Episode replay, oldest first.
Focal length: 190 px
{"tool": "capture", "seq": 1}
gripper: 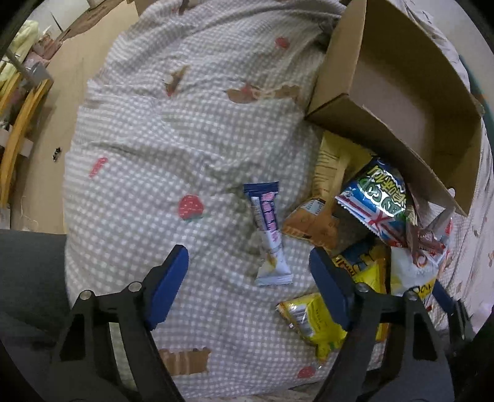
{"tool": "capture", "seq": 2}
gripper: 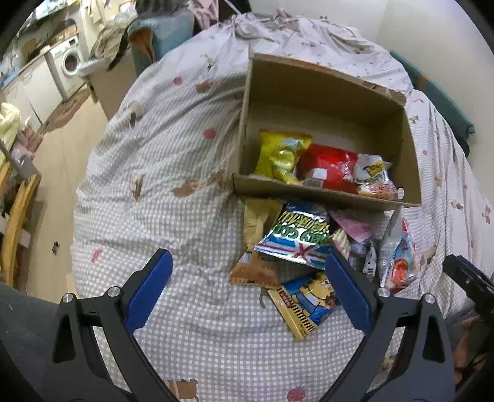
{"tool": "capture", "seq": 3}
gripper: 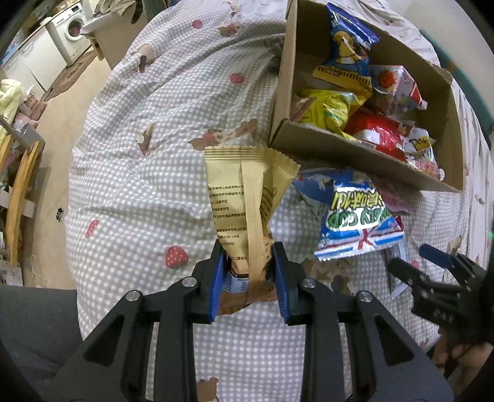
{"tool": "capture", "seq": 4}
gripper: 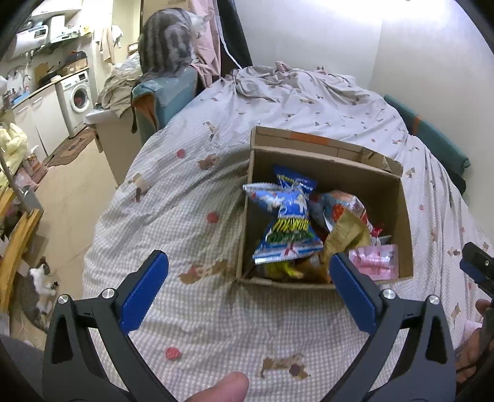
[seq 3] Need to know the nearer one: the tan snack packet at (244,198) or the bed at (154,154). The tan snack packet is closer.
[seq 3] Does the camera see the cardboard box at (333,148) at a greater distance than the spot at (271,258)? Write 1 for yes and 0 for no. 1
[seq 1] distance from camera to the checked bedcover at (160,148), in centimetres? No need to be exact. Estimated at 15 centimetres.
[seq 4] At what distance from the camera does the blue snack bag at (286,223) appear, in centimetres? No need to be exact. The camera is 20 centimetres from the blue snack bag at (286,223).
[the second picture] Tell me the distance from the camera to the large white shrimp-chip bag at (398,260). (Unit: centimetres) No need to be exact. About 18 centimetres.
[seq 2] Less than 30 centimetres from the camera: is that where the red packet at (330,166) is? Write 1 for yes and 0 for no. 1
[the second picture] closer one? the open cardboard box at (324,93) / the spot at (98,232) The spot at (98,232) is the nearer one.
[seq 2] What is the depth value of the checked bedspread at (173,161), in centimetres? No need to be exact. The camera is 28 centimetres from the checked bedspread at (173,161).
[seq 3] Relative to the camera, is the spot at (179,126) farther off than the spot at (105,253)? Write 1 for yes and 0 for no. 1
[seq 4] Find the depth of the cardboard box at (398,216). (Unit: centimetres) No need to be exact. Maybe 26 centimetres.
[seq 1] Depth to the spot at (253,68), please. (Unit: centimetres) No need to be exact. Looks like 18 centimetres.
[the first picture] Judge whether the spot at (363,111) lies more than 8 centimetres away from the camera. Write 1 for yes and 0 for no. 1
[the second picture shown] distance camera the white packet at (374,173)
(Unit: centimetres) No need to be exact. That's 25 centimetres.
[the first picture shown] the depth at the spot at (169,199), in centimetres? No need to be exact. Maybe 15 centimetres.
